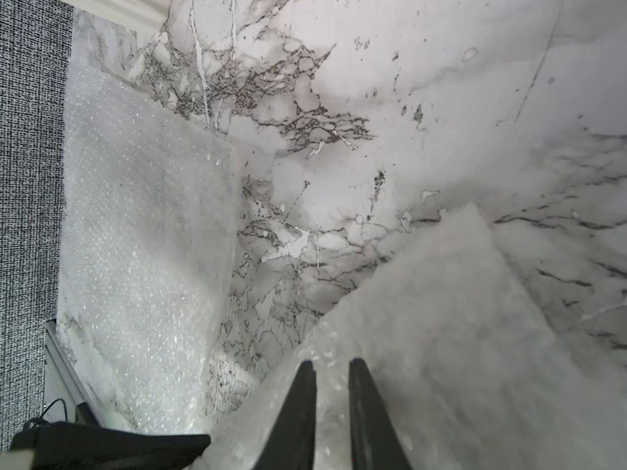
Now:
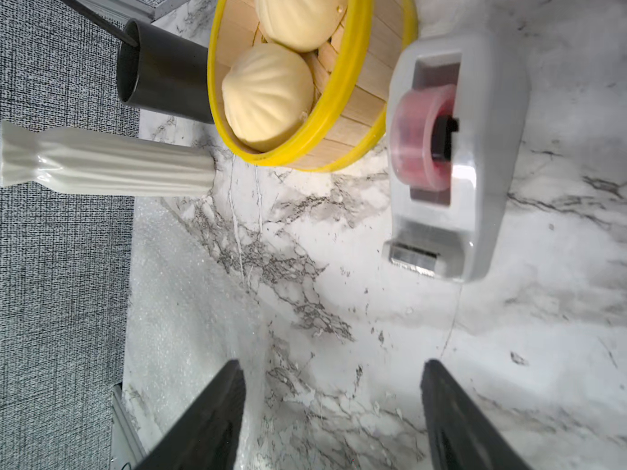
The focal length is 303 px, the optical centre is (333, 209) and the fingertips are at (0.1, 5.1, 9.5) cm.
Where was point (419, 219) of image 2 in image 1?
out of view
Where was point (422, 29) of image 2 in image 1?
out of view
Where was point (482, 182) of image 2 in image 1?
out of view
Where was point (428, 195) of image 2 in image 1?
out of view
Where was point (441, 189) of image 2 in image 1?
out of view
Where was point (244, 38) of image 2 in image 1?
out of view
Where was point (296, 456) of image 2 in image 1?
[278, 329]
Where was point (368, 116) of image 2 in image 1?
out of view
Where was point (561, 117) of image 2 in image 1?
out of view
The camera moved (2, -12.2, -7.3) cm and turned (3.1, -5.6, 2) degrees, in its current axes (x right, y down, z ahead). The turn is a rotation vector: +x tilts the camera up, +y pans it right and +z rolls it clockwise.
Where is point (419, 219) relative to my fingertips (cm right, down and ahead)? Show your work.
Match in image 1: out of view, so can't triangulate
Depth ≈ 16.3 cm
Right of the camera = (x − centre x) × depth ÷ focal length = (419 − 333) × 16.3 ÷ 303 = 4.6 cm
Down from the camera = (y − centre y) × depth ÷ focal length = (219 − 209) × 16.3 ÷ 303 = 0.5 cm
From the fingertips = (right, down, depth) − fingertips = (4.6, 0.5, 16.3) − (0.1, 5.1, 9.5) = (4.5, -4.6, 6.8) cm
Between the fingers? no
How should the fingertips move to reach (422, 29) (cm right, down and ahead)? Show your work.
Match in image 1: out of view, so can't triangulate
Depth ≈ 19.6 cm
Right of the camera ≈ 5.7 cm
Down from the camera ≈ -10.8 cm
From the fingertips = (right, down, depth) − fingertips = (5.7, -10.8, 19.6) − (0.1, 5.1, 9.5) = (5.6, -15.9, 10.1) cm
Between the fingers? no
